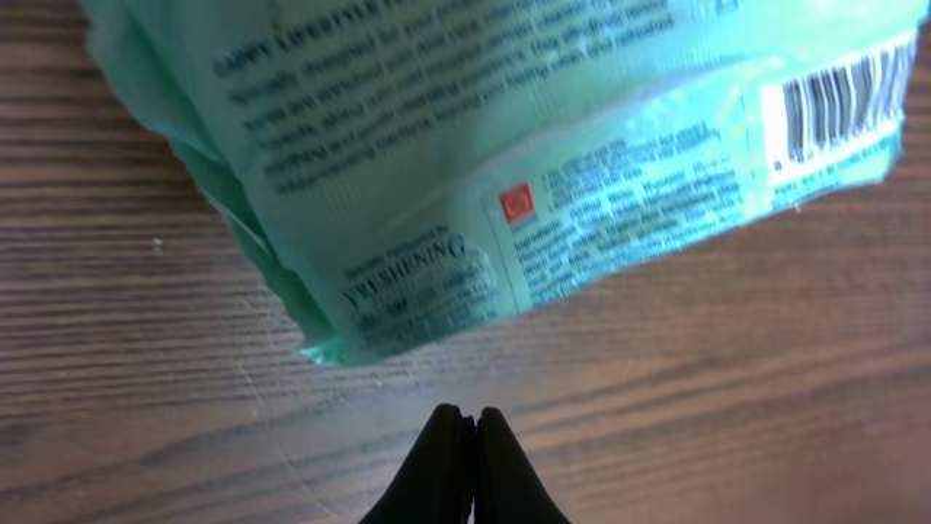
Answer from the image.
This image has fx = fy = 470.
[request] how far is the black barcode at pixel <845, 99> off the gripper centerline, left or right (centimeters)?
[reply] My estimate is 6 centimeters right.
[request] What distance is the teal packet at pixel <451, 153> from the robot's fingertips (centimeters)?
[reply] 6 centimeters in a straight line.
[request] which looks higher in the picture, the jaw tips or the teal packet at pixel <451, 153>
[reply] The teal packet at pixel <451, 153> is higher in the picture.
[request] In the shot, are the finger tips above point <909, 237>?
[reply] No.
